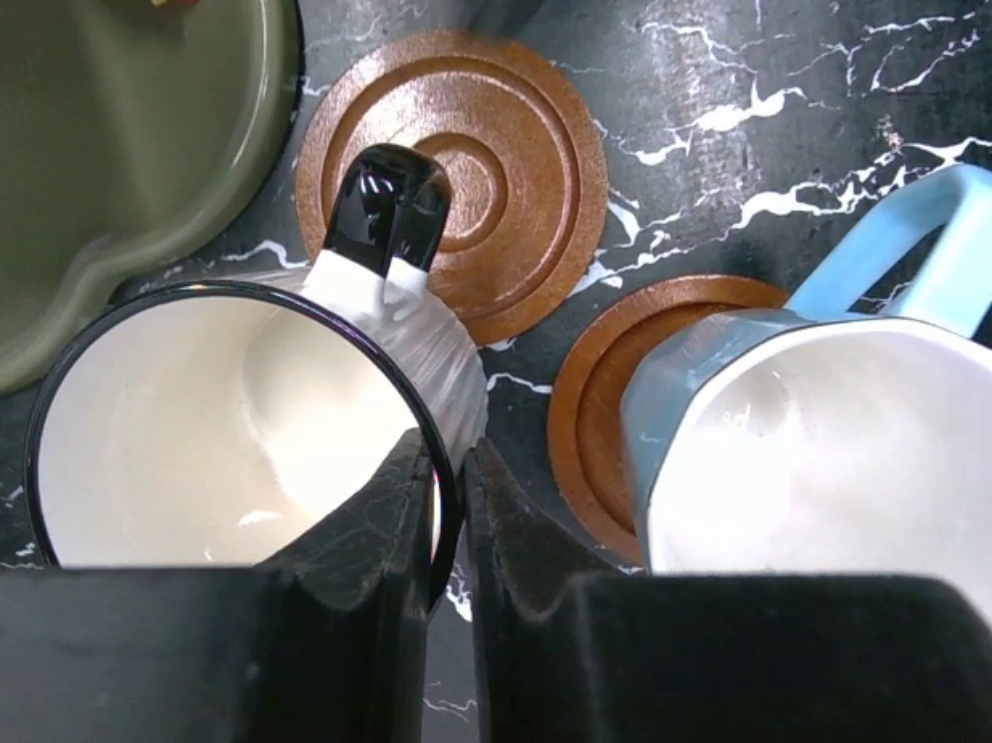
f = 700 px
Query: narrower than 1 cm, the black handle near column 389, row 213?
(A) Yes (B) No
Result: (B)
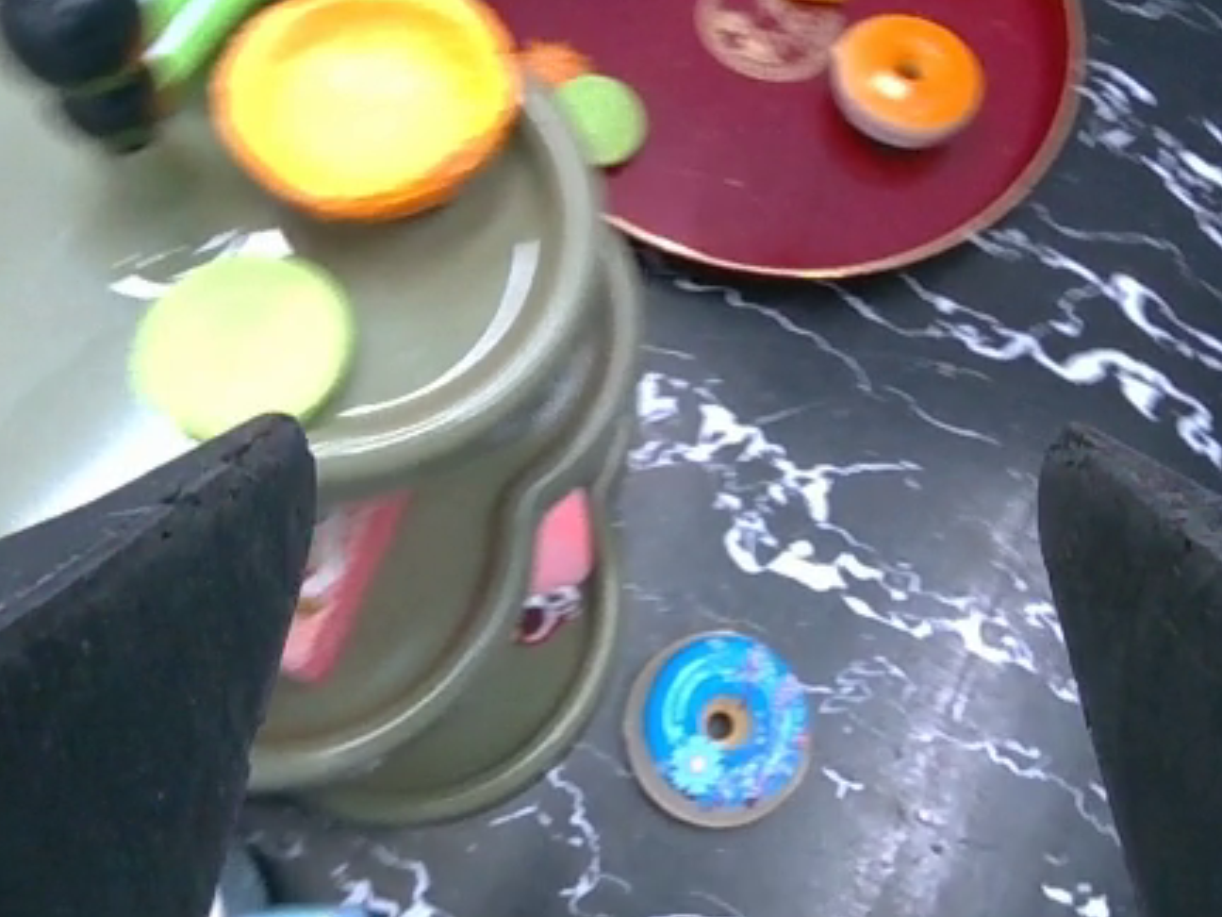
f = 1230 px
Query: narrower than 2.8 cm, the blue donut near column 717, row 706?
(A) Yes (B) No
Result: (B)
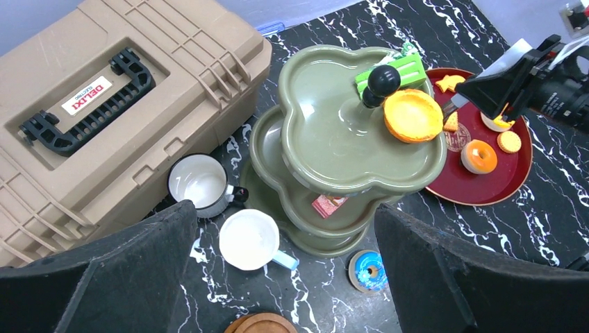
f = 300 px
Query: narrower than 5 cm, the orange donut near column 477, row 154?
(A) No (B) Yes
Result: (A)
